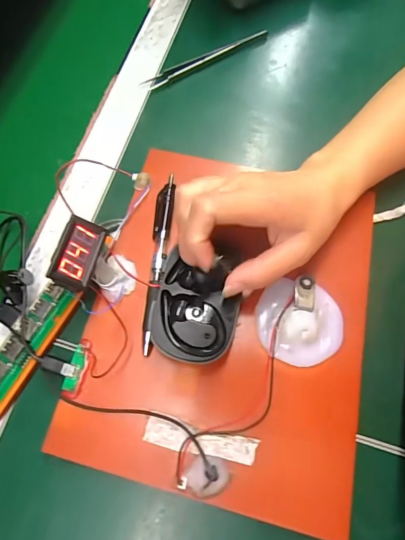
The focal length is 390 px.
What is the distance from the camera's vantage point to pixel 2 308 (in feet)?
0.98

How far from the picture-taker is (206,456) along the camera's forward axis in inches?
10.62

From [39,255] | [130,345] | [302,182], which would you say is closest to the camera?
[302,182]

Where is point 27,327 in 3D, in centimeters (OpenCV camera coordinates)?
(-13.1, 4.1, 29.2)

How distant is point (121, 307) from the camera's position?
0.998 feet

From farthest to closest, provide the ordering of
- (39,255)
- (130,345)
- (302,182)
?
(39,255), (130,345), (302,182)

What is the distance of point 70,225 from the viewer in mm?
268

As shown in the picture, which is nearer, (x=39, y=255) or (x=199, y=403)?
(x=199, y=403)

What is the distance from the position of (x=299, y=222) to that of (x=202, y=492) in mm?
183

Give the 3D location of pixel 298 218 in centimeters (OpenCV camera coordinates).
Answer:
(6.2, -3.5, 25.1)

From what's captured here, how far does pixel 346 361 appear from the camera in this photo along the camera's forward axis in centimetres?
30.2

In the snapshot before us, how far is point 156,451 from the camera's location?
27.4 centimetres

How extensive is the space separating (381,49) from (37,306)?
430mm

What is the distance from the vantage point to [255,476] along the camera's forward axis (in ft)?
0.88

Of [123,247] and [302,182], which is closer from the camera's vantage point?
[302,182]

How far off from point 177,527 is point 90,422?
87 mm

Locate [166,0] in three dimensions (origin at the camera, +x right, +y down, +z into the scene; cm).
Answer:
(-4.2, -31.6, 42.4)

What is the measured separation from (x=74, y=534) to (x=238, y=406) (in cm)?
13.4

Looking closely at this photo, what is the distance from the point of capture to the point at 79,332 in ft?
1.02

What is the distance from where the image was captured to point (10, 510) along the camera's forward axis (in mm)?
277

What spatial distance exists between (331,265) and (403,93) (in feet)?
0.51

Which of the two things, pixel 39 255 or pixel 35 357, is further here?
pixel 39 255

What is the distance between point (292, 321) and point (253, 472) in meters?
0.10
